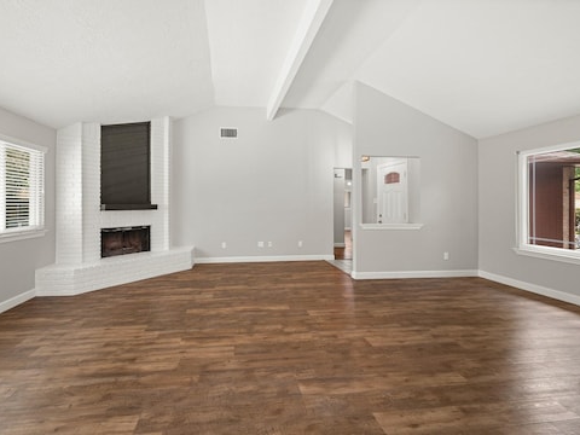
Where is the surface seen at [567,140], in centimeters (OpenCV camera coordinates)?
(358, -100, 416)

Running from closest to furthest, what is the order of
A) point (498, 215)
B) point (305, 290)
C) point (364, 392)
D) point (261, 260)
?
point (364, 392), point (305, 290), point (498, 215), point (261, 260)

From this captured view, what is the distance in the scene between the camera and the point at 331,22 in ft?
10.8

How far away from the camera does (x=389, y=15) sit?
3343mm

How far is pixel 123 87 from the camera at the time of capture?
3.94 meters

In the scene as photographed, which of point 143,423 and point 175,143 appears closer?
point 143,423

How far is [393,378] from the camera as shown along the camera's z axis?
217cm

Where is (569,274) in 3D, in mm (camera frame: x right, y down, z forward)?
(3600, 746, 4143)

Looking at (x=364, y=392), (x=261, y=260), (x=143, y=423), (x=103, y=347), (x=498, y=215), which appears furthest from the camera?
(x=261, y=260)

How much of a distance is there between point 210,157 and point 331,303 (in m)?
4.08

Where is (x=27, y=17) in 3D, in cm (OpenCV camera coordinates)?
(-219, -166, 227)

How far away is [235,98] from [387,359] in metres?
5.28

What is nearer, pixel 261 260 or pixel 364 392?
pixel 364 392

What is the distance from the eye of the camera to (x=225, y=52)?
4116 millimetres

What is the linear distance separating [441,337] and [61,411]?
305 cm

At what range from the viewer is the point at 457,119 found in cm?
503

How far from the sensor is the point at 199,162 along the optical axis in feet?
20.2

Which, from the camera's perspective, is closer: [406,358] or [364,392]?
[364,392]

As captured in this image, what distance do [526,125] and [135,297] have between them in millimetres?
6090

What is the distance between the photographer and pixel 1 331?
106 inches

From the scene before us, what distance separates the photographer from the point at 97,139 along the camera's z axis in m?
4.60

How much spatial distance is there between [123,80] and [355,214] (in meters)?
3.97

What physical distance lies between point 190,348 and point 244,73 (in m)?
4.16
